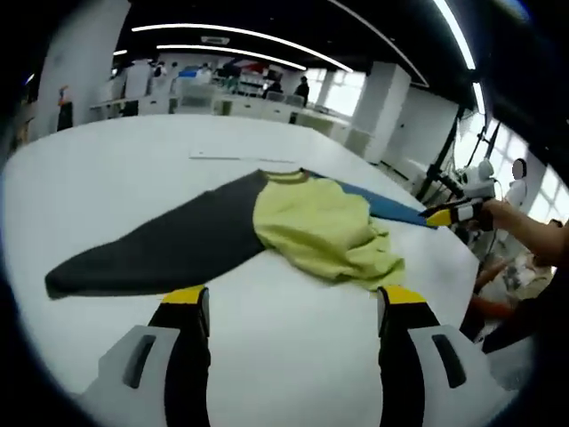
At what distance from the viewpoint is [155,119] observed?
60.8cm

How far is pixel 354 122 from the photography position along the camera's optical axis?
4.25 m

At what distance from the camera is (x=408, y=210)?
1.629 feet

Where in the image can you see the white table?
[116,169]

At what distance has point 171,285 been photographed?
151 mm

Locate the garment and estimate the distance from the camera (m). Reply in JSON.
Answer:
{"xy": [311, 228], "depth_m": 0.248}

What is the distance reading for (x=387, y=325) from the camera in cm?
7.3

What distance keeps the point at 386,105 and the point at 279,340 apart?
4691 mm

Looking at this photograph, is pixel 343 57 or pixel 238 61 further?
pixel 238 61

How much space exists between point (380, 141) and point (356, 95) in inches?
66.80

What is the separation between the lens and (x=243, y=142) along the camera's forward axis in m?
0.56

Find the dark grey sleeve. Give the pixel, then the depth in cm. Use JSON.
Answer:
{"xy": [151, 253], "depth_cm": 16.6}

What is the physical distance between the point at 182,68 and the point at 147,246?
6.74 metres

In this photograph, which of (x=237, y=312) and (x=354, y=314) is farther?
(x=354, y=314)

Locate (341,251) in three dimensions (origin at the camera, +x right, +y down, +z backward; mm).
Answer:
(61, 52, -223)

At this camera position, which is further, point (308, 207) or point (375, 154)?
point (375, 154)

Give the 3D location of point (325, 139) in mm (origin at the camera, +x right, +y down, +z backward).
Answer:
(183, -380, -972)

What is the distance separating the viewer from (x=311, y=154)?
648 mm

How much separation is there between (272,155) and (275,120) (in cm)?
204.6

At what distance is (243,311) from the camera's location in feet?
0.53
